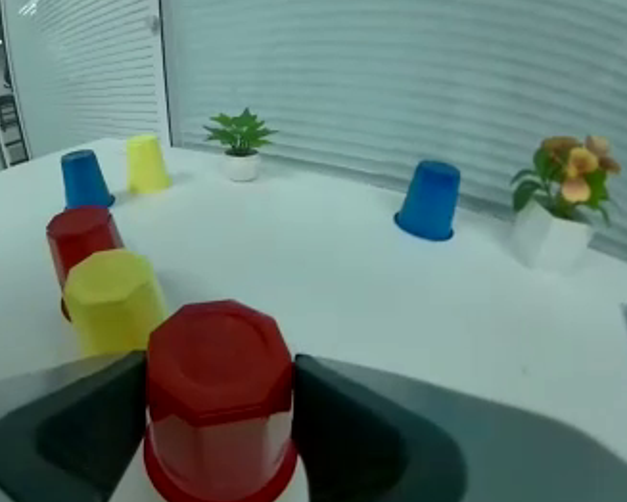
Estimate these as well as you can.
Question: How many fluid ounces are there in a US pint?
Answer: There are 16 US fluid ounces in a US pint.

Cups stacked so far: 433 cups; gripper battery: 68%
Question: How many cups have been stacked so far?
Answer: So far, 433 cups have been stacked.

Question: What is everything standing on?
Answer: A smooth white tabletop.

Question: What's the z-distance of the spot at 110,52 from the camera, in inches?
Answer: around 19.8 inches

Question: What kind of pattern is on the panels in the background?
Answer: Horizontal stripes.

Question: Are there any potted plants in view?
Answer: Yes, two of them.

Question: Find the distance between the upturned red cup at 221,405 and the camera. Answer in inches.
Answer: around 2.8 inches

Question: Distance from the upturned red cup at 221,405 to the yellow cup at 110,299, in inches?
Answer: around 3.1 inches

